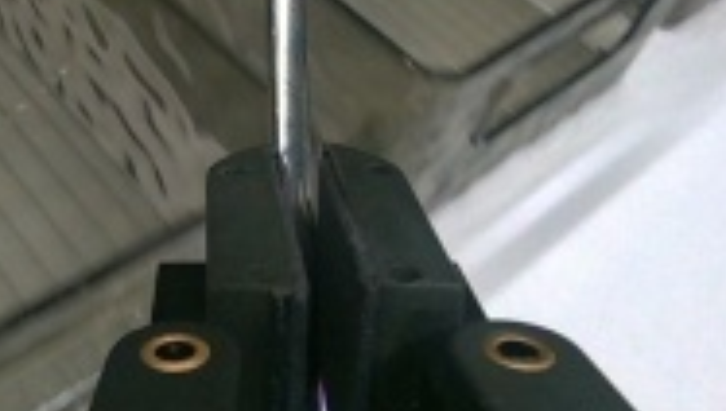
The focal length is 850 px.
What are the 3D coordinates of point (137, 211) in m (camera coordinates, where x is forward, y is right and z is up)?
(0.241, -0.066, -0.002)

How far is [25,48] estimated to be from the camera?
0.26 meters

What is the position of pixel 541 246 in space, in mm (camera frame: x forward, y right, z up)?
(276, 54, -12)

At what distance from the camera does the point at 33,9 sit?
0.793ft

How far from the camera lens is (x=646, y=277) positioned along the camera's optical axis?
28.0 centimetres

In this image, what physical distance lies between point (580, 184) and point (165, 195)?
0.462 feet

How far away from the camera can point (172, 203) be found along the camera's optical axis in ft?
0.77

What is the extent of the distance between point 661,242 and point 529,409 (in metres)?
0.24

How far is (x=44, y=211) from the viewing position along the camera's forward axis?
23.3 cm

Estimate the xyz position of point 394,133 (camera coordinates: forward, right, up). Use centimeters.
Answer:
(21.2, 0.7, 1.8)

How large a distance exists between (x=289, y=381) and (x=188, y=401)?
1.8cm

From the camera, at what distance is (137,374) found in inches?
2.70

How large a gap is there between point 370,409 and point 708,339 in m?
0.21

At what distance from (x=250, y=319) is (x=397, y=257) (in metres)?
0.02

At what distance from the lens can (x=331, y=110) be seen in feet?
0.73

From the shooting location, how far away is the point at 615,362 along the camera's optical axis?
0.844 ft

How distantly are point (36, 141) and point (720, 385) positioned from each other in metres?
0.21

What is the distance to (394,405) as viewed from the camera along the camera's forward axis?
0.271 feet
